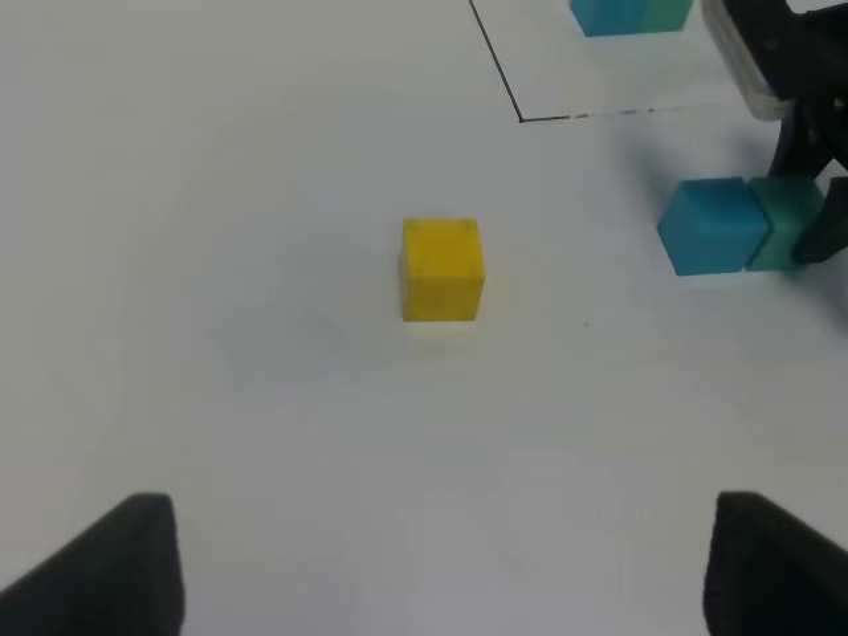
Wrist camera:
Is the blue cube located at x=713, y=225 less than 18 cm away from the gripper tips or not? No
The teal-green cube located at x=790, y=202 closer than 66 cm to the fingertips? Yes
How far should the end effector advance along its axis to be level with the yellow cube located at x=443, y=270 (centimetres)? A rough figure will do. 29
